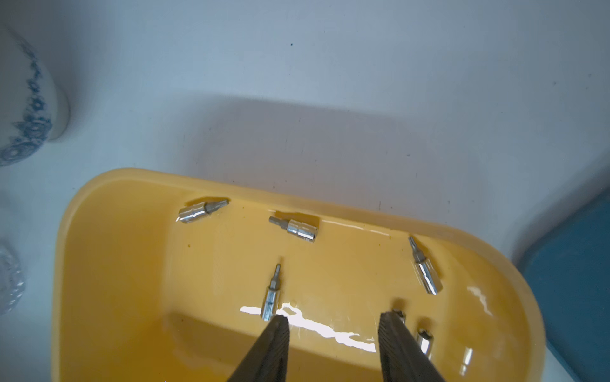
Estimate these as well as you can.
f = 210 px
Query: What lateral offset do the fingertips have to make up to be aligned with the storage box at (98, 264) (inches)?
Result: Maybe 5.7 in left.
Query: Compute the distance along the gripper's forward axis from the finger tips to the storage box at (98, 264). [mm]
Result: Roughly 44 mm.
